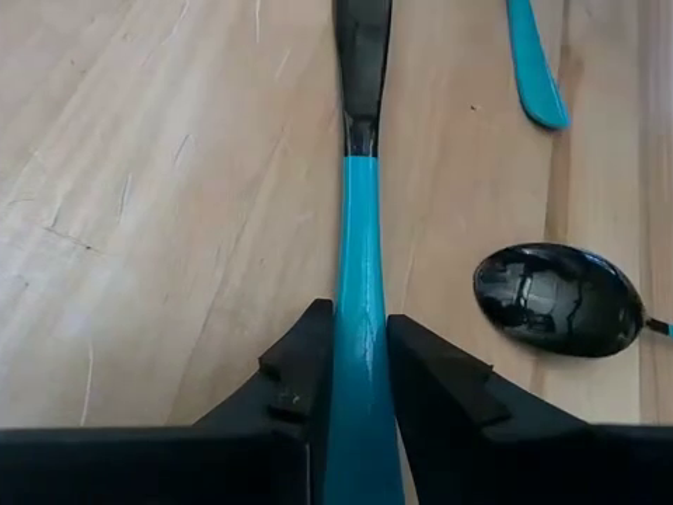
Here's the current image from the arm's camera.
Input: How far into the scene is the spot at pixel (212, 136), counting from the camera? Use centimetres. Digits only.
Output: 10.5
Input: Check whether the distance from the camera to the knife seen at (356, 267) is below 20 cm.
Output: yes
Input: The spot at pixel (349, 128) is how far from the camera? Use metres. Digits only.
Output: 0.113
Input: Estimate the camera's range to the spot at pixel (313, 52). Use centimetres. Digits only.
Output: 12.3
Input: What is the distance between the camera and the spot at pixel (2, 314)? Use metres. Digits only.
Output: 0.081
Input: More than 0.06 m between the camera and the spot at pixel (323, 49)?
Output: yes
